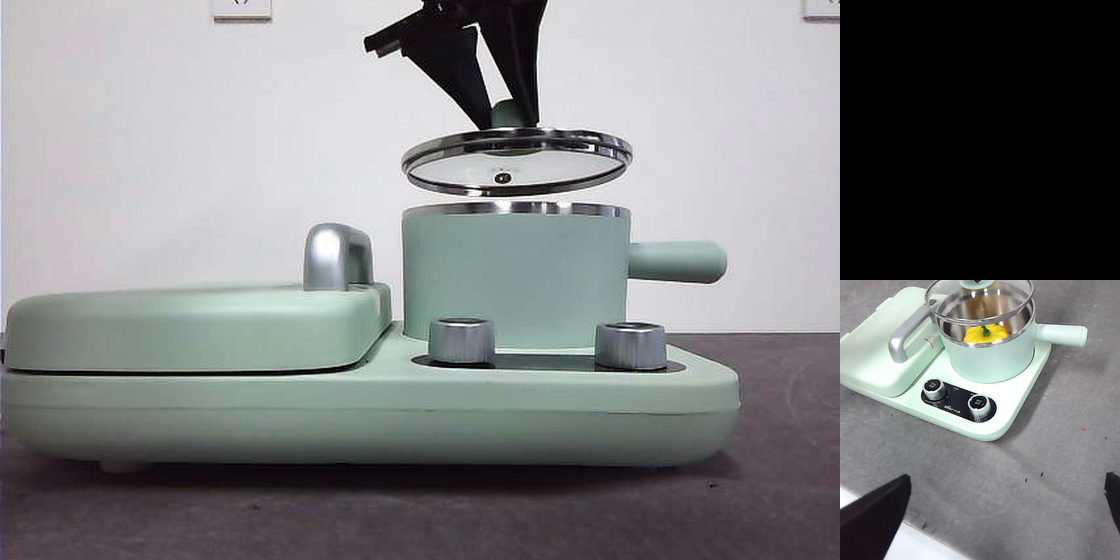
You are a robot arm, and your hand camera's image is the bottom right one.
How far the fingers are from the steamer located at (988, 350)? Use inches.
11.6 in
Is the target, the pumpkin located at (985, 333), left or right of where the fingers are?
Left
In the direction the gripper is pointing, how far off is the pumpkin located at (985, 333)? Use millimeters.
320 mm
